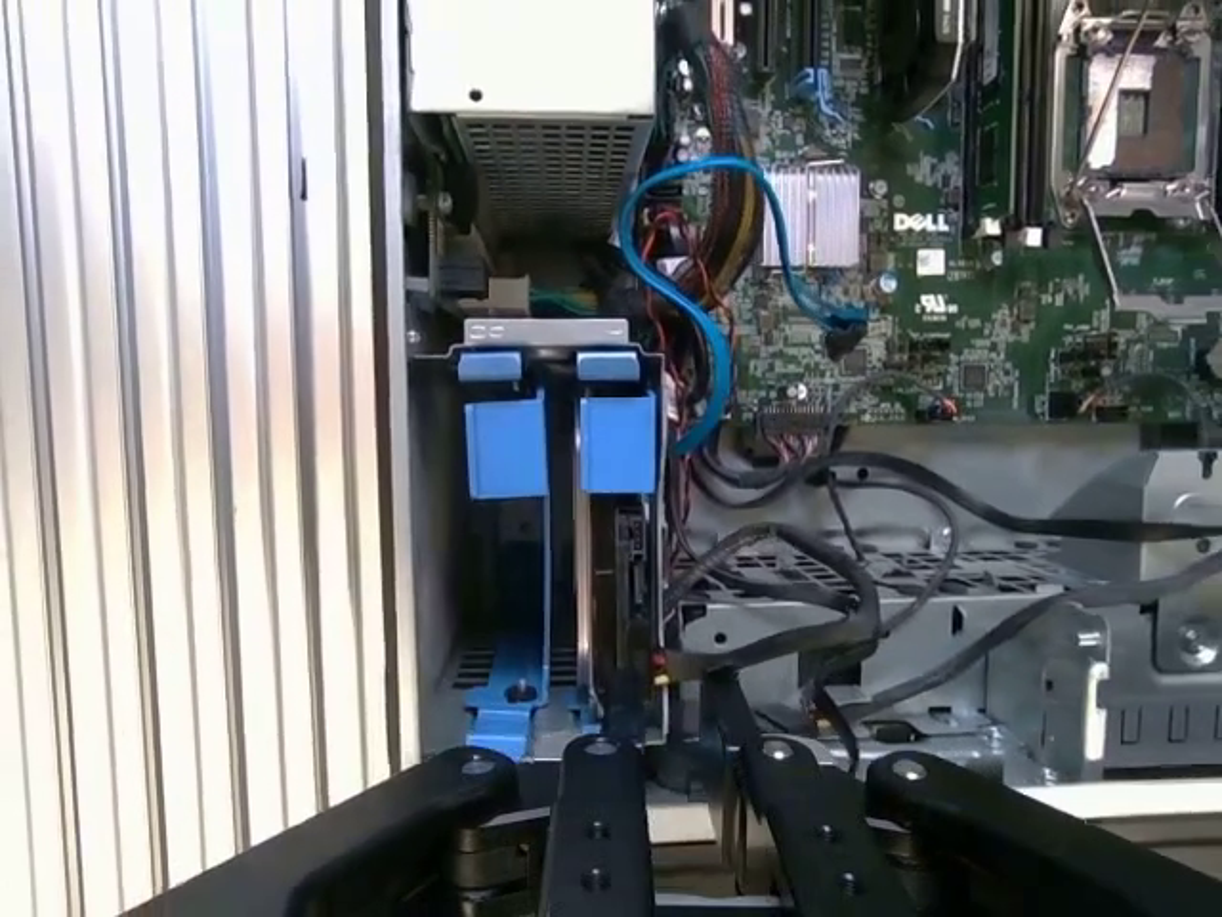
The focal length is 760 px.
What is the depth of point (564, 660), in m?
0.256
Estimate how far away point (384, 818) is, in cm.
9.3
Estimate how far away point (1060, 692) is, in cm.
23.3
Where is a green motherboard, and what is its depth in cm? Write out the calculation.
Position in the image: (1007, 319)
Opposite edges: (976, 42), (976, 421)
Apparent size = 421 - 42 = 379 px
Real size ≈ 16.8 cm
Distance from the camera = focal length * real size / apparent size = 760 * 16.8 / 379 = 33.7 cm
